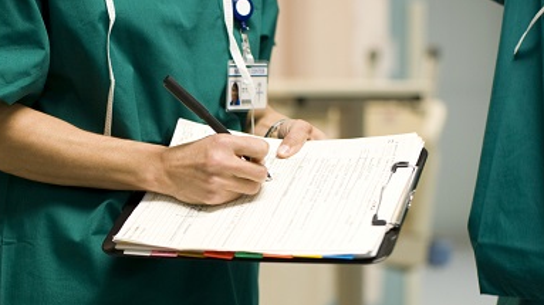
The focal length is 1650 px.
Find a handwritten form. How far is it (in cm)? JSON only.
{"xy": [290, 202], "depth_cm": 161.2}
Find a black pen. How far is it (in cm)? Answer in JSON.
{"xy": [198, 108], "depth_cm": 162.9}
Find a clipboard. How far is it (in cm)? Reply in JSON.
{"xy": [276, 258], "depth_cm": 150.9}
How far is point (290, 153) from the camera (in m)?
1.70
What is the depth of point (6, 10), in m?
1.62
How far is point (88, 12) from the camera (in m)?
1.63
